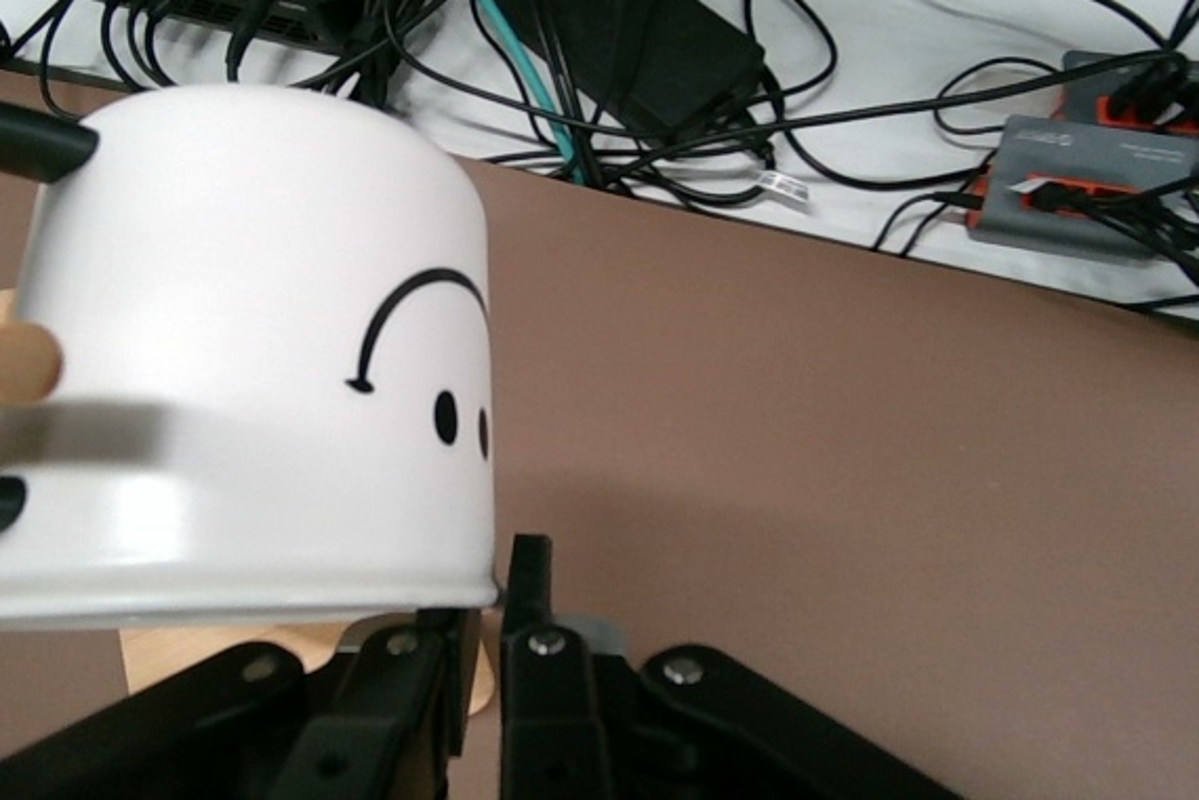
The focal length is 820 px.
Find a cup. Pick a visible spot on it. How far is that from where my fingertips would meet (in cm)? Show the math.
Where the fingertips would meet: at (493, 612), depth ≈ 16.4 cm
Cup: at (255, 268), depth ≈ 12.7 cm
Ahead = object depth − fingertip depth = 12.7 − 16.4 = -3.7 cm
Right of the fingertips ≈ -3.5 cm
Down from the fingertips ≈ -6.8 cm
Straight-line distance = √(ahead² + right² + down²) = √((-3.7)² + (-3.5)² + (-6.8)²) = 8.5 cm
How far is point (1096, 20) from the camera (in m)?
0.513
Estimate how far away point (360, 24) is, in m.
0.527
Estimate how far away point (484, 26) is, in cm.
55.4
